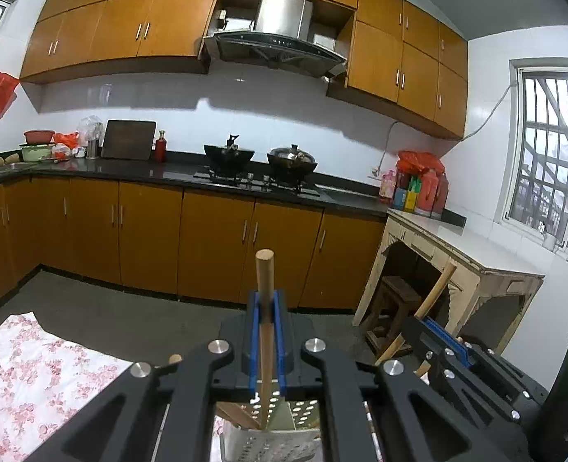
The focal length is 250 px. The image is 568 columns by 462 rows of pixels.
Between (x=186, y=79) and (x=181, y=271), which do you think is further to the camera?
(x=186, y=79)

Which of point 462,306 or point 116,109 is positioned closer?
point 462,306

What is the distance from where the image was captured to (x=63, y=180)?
104.9 centimetres

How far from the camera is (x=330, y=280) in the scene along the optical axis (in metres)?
1.54

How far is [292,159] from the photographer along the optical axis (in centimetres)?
143.6

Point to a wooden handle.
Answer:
[264,274]

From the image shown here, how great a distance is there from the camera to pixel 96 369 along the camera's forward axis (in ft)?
0.92

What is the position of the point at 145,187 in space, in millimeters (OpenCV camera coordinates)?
(-721, -235, 1173)

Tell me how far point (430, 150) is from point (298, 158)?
1.41m

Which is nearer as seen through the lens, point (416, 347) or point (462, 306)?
point (416, 347)

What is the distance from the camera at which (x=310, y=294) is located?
5.123ft

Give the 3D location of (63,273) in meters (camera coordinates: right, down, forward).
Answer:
(-1.545, 0.295, 1.254)

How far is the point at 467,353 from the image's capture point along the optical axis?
122 millimetres

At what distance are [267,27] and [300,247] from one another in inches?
55.35

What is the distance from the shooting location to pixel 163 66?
129.2cm

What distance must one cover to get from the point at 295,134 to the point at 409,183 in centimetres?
100.8

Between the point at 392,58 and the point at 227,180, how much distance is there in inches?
54.76

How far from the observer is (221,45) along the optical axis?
3.912 feet
